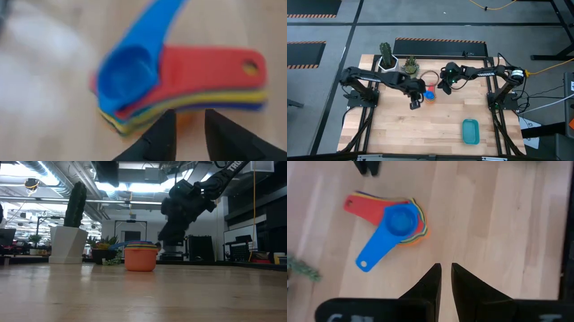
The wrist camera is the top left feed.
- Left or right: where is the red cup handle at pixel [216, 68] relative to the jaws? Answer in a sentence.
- With respect to the fingers, the red cup handle at pixel [216, 68] is located on the right.
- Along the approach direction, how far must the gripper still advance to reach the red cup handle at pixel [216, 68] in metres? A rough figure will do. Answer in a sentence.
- Along the gripper's pointing direction, the red cup handle at pixel [216, 68] lies ahead of the fingertips by 0.05 m.
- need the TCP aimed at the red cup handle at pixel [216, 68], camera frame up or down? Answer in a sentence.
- The gripper, to aim squarely at the red cup handle at pixel [216, 68], must move in the image up.
